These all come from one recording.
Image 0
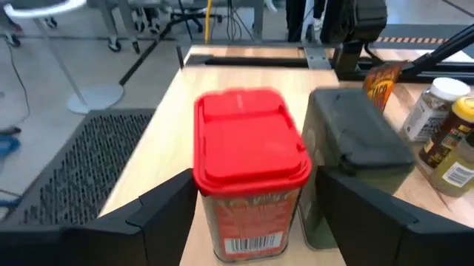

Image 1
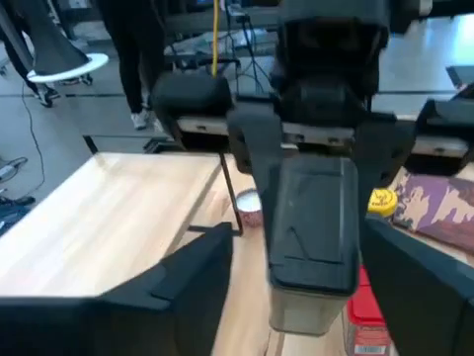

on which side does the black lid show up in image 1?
right
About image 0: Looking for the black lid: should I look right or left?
right
